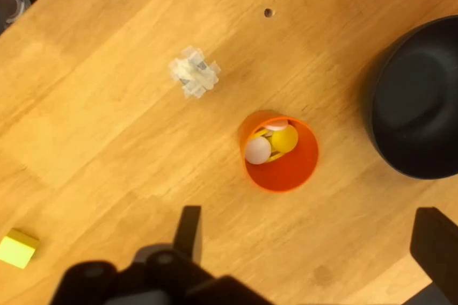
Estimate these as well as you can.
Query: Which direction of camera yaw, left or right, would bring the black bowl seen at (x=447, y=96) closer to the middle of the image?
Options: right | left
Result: right
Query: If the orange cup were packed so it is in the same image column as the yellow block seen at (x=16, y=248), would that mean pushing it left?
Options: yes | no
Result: yes
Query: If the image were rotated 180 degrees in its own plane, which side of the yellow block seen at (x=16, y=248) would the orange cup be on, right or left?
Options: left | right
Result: left
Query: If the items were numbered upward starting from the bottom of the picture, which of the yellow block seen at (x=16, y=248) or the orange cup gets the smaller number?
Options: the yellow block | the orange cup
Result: the yellow block
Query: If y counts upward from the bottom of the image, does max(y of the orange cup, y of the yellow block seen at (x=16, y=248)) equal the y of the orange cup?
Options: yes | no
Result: yes
